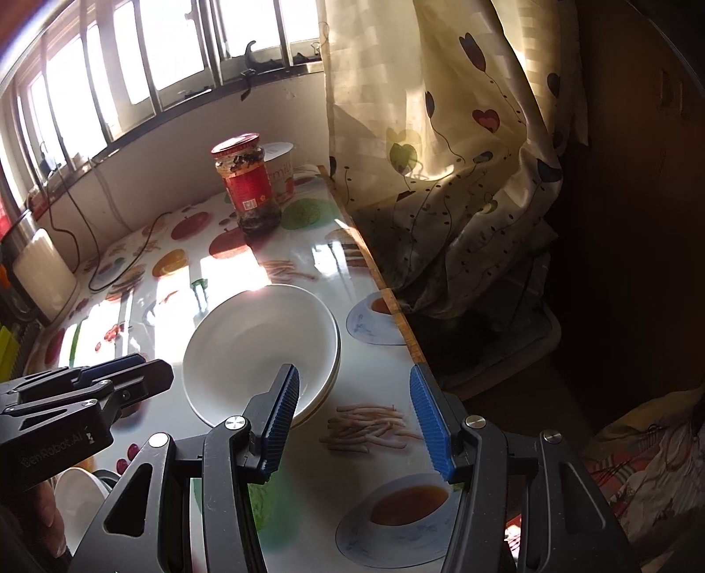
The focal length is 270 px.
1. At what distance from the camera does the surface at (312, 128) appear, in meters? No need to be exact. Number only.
0.48
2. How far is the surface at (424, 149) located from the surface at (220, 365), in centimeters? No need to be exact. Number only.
37
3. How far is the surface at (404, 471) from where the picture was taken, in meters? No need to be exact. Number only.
0.15
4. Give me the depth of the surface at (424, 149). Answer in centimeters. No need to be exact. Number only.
34
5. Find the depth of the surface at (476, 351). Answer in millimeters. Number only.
535
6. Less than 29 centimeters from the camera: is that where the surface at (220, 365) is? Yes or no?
Yes
